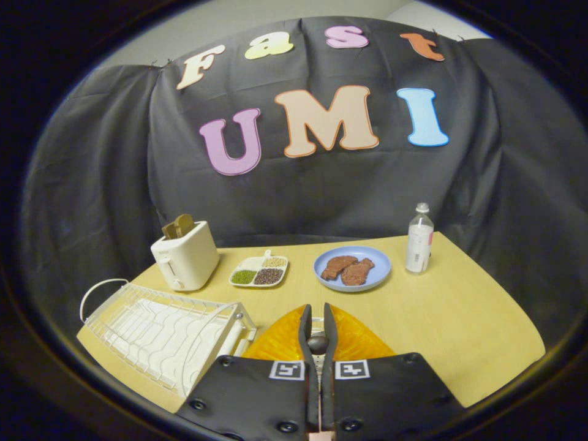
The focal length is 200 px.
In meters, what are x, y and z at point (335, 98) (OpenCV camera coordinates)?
(0.140, -0.535, 0.616)

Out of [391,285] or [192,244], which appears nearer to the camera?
[391,285]

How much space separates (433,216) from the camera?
65.2 cm

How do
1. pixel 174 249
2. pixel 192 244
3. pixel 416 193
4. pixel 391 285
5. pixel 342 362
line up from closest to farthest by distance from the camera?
pixel 342 362
pixel 391 285
pixel 174 249
pixel 192 244
pixel 416 193

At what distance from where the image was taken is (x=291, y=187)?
772mm

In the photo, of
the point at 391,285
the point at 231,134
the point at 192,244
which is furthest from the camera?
the point at 231,134

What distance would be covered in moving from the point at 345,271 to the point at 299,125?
0.607 meters

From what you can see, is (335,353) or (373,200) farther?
(373,200)

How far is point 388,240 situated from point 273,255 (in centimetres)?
38.8

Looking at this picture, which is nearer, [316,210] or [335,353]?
[335,353]

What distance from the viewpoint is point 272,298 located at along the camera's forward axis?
450mm

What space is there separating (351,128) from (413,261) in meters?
0.563

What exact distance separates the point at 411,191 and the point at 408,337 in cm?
59.9

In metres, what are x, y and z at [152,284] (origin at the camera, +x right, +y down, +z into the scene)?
(-0.535, 0.258, 0.571)

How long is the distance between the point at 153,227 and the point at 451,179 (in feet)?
4.757

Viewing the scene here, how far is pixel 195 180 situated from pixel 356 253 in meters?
0.783

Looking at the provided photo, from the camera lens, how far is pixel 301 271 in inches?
21.24

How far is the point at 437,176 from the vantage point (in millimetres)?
603

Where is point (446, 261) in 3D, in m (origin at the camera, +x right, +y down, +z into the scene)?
(0.415, 0.128, 0.426)

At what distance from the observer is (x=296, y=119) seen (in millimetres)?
677

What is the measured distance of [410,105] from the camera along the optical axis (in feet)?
1.804

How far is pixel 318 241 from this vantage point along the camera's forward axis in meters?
0.828

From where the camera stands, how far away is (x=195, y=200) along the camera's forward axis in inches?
34.89
